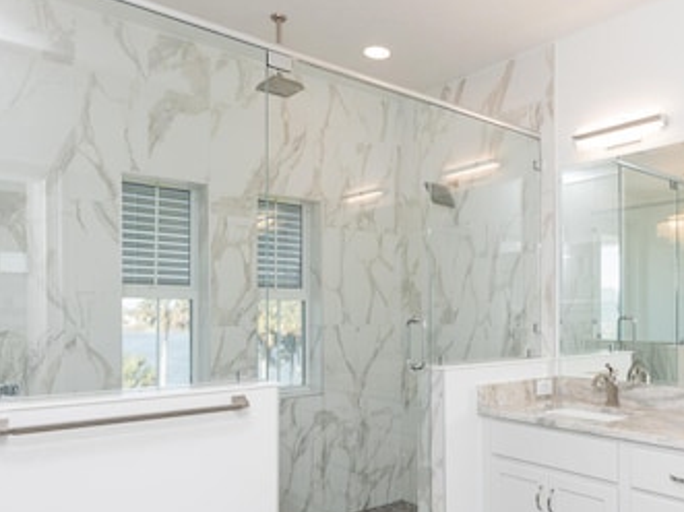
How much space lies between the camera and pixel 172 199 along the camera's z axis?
2259 mm

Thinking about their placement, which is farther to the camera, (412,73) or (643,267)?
(412,73)

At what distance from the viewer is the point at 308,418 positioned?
11.1 ft

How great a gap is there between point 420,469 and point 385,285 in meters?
0.95

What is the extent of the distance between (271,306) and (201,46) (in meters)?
0.95

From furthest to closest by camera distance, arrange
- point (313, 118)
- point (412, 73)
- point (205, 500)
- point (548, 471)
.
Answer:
point (412, 73) > point (313, 118) > point (548, 471) > point (205, 500)

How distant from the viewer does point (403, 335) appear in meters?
3.05

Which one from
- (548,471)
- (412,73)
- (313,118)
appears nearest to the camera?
(548,471)

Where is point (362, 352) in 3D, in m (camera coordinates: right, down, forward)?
(0.12, 0.52, 3.33)

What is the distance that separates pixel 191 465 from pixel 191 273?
0.63 meters

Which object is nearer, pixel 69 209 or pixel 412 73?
pixel 69 209

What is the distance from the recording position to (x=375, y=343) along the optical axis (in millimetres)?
3265

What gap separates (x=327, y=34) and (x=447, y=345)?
1.63 m

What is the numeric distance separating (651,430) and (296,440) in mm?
1909

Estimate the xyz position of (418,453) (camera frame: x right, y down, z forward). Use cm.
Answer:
(35, 92, 280)

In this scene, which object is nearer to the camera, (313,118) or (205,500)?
(205,500)

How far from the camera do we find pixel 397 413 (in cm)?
313

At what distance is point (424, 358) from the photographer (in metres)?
2.85

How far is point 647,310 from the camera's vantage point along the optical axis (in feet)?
8.69

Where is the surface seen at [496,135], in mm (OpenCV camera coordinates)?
(796, -611, 3151)

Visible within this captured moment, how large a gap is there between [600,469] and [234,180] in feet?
5.58

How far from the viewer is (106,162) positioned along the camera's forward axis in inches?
85.8

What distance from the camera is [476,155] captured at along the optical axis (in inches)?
123
